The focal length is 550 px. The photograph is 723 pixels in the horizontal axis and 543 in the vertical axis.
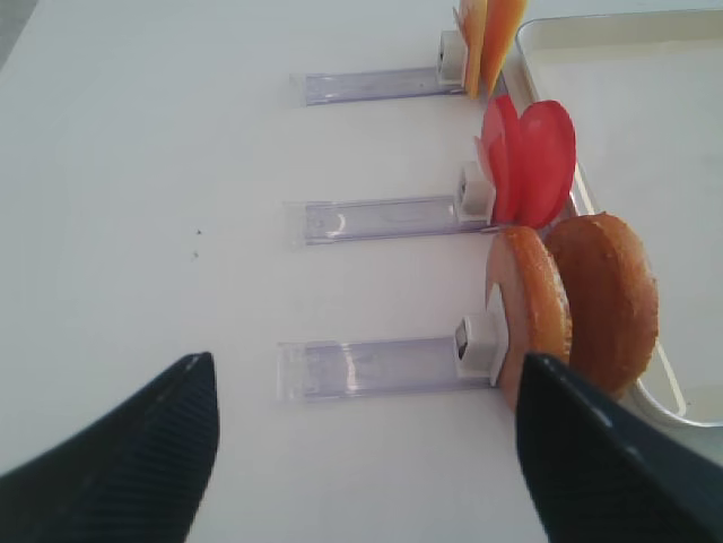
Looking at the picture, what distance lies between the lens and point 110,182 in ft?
1.43

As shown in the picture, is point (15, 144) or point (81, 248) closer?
point (81, 248)

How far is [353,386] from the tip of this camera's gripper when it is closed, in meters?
0.21

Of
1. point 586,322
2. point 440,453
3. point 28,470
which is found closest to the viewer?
point 28,470

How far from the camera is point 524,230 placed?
27.4 cm

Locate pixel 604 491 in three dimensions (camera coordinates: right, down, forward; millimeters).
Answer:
(35, 36, 81)

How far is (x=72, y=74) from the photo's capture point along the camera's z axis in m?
0.52

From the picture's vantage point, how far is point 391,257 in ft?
1.25

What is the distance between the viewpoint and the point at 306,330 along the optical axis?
351 millimetres

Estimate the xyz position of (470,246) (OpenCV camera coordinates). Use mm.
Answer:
(75, 0, 384)

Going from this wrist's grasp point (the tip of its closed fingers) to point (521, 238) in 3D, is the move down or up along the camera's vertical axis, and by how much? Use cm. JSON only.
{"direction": "up", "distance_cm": 3.2}

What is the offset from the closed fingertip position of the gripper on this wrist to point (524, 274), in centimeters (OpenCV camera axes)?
(7.3, -1.5, 13.2)

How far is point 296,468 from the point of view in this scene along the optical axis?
30.3 cm

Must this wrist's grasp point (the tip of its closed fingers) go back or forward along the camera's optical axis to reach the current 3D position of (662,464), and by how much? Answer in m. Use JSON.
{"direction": "back", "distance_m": 0.046}

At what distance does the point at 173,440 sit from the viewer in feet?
0.32

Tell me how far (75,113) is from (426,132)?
1.005ft

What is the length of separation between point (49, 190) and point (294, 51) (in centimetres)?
24.6

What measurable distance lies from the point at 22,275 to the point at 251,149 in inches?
7.36

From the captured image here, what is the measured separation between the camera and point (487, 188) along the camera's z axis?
36.1 centimetres

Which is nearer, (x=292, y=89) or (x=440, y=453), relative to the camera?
(x=440, y=453)

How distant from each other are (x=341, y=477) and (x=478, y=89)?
1.082 ft

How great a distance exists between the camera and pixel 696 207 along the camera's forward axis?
0.39 meters

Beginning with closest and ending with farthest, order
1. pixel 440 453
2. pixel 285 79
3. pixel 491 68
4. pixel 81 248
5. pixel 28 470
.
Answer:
1. pixel 28 470
2. pixel 440 453
3. pixel 81 248
4. pixel 491 68
5. pixel 285 79

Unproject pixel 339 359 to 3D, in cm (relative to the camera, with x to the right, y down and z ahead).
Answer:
(-1.4, 6.9, 33.8)

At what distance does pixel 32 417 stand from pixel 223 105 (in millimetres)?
283

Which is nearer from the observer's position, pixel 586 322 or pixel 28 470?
pixel 28 470

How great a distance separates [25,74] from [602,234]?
0.53 m
